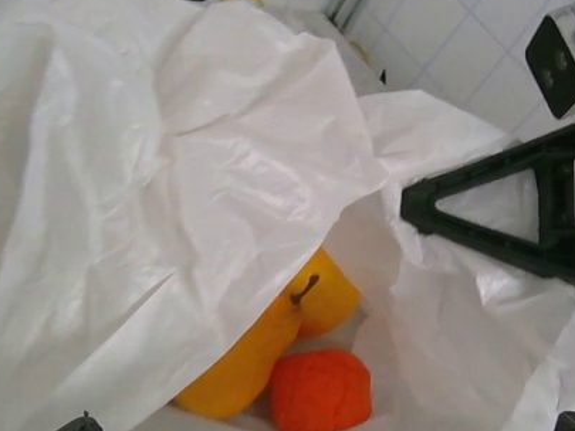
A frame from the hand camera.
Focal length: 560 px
At what distance from the camera does the point at (95, 240) appear?
A: 15.0cm
B: 10.2cm
Answer: A
The point at (215, 41): more than 40cm from the lens or not?
A: No
B: Yes
Answer: A
From the camera, how far is the point at (521, 2)?
A: 135.9cm
B: 63.6cm
C: 290.5cm
Answer: B
